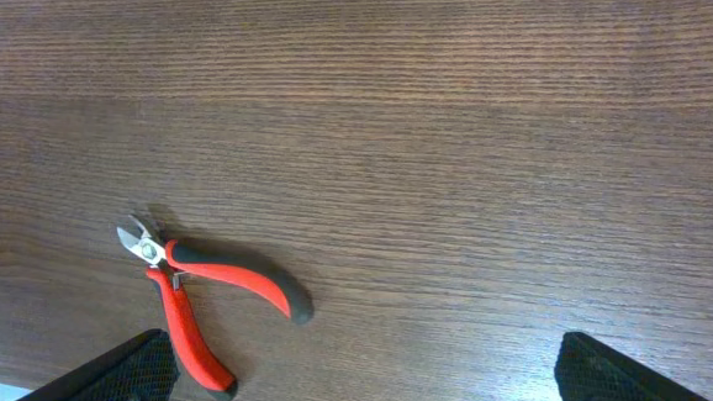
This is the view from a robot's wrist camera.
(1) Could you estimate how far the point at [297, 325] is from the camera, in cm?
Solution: Roughly 21.1 centimeters from the viewpoint.
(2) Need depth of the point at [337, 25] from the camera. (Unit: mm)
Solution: Around 183 millimeters.
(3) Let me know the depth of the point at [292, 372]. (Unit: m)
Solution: Around 0.216 meters.
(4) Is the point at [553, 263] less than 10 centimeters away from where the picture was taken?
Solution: No
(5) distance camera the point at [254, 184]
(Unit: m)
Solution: It's 0.203 meters away.
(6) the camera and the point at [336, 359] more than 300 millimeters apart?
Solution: No
